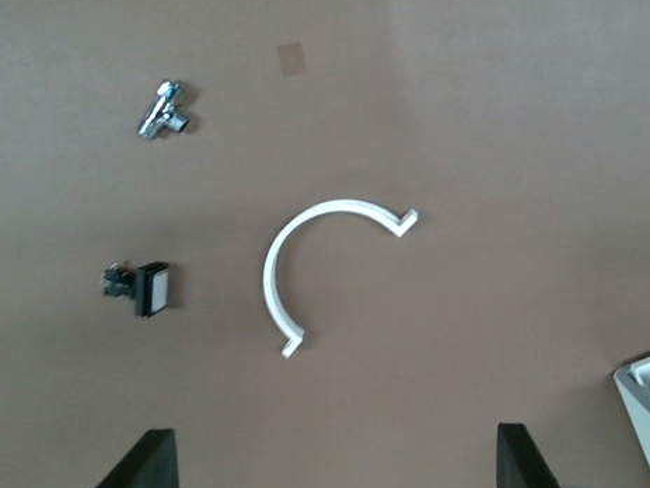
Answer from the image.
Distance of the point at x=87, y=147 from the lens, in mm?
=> I'd estimate 558 millimeters.
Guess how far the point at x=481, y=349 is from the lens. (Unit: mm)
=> 574 millimeters.
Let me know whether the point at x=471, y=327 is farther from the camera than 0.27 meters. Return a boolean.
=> true
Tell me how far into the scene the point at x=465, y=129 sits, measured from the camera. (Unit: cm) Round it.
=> Roughly 52 centimeters.
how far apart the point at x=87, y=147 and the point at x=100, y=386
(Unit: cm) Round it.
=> Estimated: 26 centimeters.
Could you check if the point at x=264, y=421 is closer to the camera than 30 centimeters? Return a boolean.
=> false
